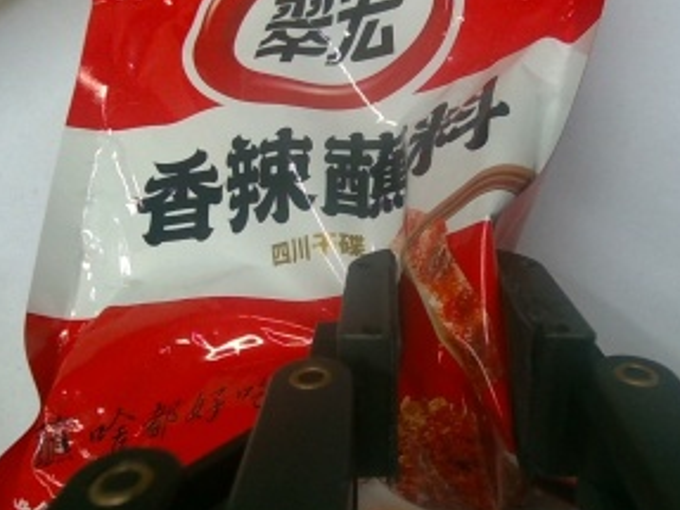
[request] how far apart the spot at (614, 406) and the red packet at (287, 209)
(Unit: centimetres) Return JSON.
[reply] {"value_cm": 8.2}
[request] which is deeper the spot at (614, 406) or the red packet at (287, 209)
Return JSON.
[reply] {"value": "red packet at (287, 209)"}
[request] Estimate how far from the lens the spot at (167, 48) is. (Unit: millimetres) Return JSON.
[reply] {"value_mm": 161}
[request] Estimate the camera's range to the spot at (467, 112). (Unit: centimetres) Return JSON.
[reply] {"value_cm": 9.4}
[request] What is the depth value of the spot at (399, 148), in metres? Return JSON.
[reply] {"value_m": 0.118}
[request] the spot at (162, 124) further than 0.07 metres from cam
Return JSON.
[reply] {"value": true}
